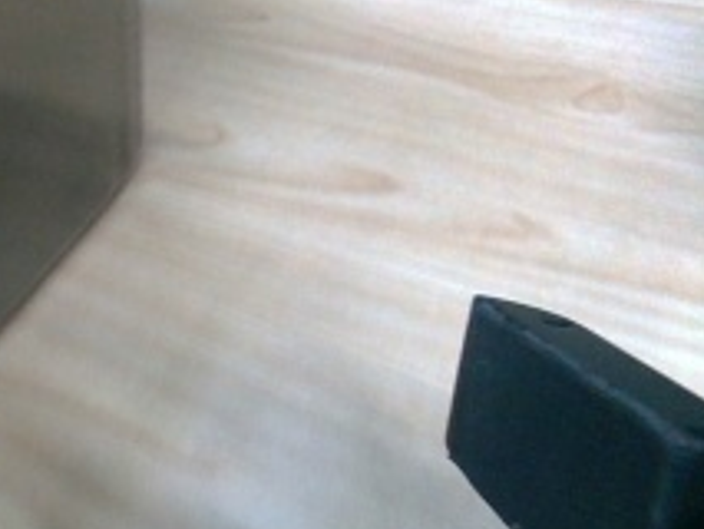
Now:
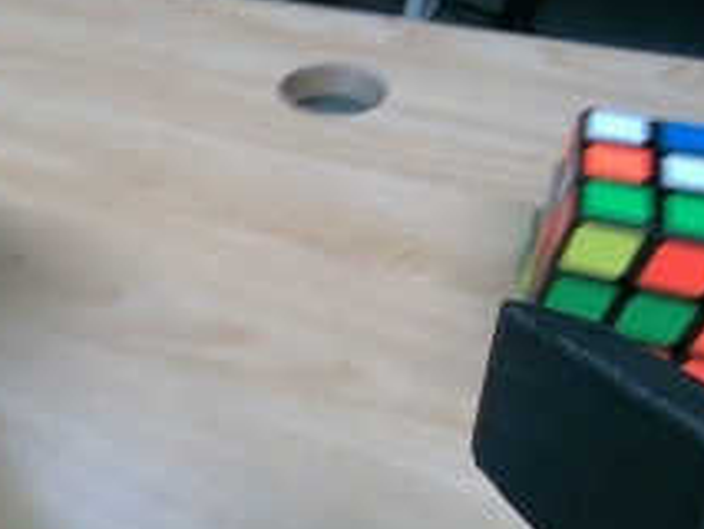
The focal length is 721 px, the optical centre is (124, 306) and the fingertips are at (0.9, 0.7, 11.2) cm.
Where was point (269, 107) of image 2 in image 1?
out of view
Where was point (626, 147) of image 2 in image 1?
out of view
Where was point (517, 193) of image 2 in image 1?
out of view
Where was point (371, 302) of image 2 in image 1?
[552, 146]
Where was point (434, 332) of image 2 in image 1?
[638, 181]
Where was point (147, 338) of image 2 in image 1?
[264, 185]
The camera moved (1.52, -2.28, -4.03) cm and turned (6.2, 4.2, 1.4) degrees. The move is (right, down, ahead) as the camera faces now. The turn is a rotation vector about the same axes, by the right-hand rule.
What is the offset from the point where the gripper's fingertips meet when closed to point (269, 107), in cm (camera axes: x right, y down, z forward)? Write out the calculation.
Same point in image 1: out of view, so can't triangulate
Depth by eye: about 33.5 cm
Right of the camera = (x - centre x) * depth / focal length = (269 - 124) * 33.5 / 721 = 6.7 cm
Down from the camera = (y - centre y) * depth / focal length = (107 - 306) * 33.5 / 721 = -9.2 cm
From the fingertips = (right, down, depth) - fingertips = (6.7, -9.2, 33.5) - (0.9, 0.7, 11.2) = (5.8, -9.9, 22.3) cm
Between the fingers? no
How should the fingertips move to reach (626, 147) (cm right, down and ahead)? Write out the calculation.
Same point in image 1: out of view, so can't triangulate
Depth by eye: about 19.7 cm
Right of the camera: about 13.9 cm
Down from the camera: about -4.4 cm
From the fingertips = (right, down, depth) - fingertips = (13.9, -4.4, 19.7) - (0.9, 0.7, 11.2) = (13.0, -5.1, 8.5) cm
Between the fingers? no
